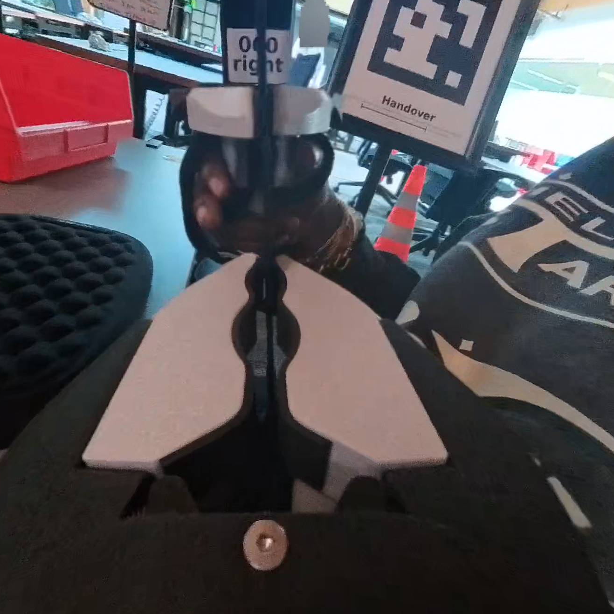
Compare point [256, 606] with point [415, 127]: which one is closer to the camera? That would be point [256, 606].
Is point [68, 41] more than 80 in from where the picture was taken? Return a boolean. False
How far off is point [415, 127] from point [571, 432], in inches? Approximately 20 in.
Depth reading at point [571, 432], in inches? The depth is 6 in.
How far is point [256, 606] away from point [68, 41], in inches? About 79 in apart.
Can you tell how far point [580, 477] is from the camera, in inches? Roughly 5 in from the viewpoint.
